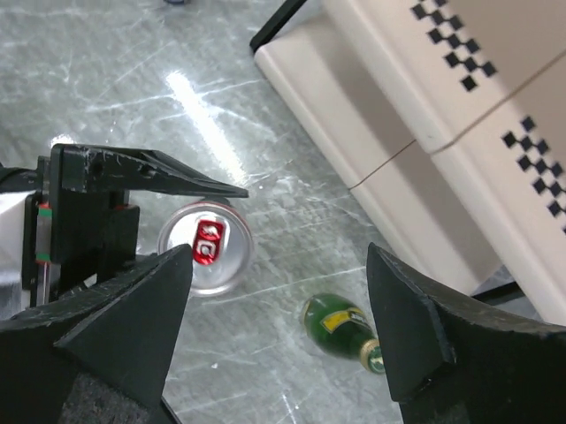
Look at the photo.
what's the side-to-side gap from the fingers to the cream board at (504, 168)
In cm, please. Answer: right by 18.6 cm
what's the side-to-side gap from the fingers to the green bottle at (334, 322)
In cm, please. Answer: right by 5.3 cm
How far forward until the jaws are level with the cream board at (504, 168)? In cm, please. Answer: about 13.4 cm
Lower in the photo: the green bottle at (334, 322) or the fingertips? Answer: the green bottle at (334, 322)
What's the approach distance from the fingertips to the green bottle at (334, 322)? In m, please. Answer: about 0.064 m
